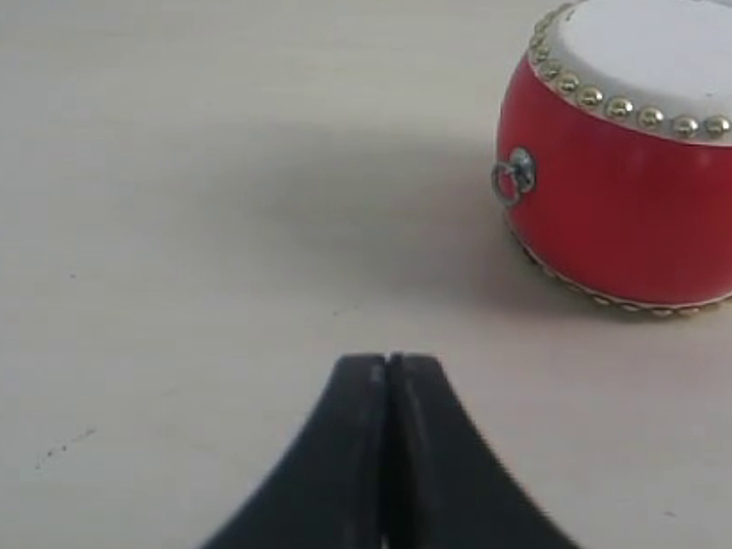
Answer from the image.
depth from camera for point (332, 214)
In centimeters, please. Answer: Approximately 44 cm
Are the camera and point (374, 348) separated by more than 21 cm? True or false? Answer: True
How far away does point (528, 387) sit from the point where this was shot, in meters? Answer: Approximately 0.36 m
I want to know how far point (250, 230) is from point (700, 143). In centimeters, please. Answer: Approximately 21 cm
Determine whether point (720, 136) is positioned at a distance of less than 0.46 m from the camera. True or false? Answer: True
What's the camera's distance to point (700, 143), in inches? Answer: Approximately 13 in
